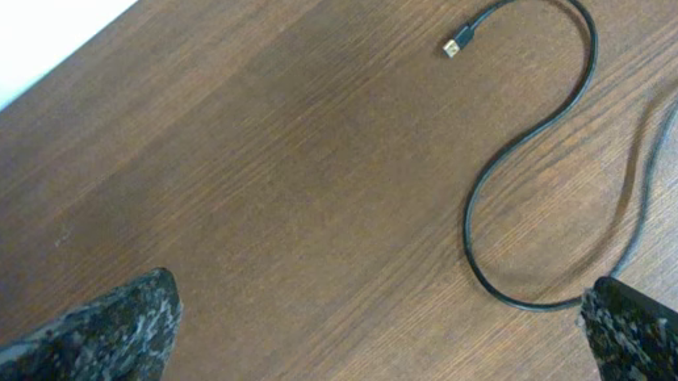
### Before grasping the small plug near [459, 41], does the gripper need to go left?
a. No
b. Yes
a. No

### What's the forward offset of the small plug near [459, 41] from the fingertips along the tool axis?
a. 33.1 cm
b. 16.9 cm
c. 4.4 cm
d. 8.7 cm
a. 33.1 cm

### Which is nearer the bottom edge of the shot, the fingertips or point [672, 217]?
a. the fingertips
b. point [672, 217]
a. the fingertips

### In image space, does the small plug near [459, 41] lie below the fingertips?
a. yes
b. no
b. no

